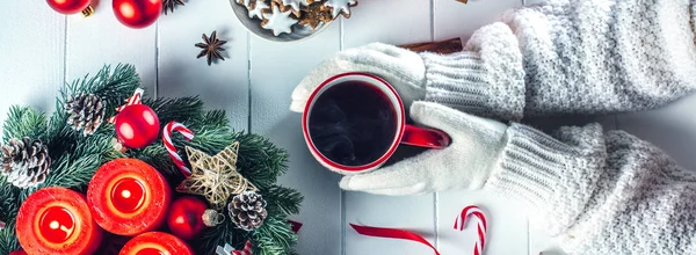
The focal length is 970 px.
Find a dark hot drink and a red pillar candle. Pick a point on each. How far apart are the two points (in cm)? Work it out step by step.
Dark hot drink: pixel (353, 123), depth ≈ 82.9 cm
Red pillar candle: pixel (129, 197), depth ≈ 77.7 cm
Offset across the image ≈ 19.0 cm
Depth offset = 82.9 − 77.7 = 5.2 cm
Total distance = √(offset across the image² + depth offset²) = √(19.0² + 5.2²) = 19.7 cm
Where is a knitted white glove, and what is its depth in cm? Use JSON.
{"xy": [440, 162], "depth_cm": 84.1}
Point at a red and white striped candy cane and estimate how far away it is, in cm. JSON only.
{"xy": [172, 147], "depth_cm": 79.3}
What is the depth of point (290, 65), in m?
0.91
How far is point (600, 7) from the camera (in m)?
0.85
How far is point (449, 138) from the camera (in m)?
0.84
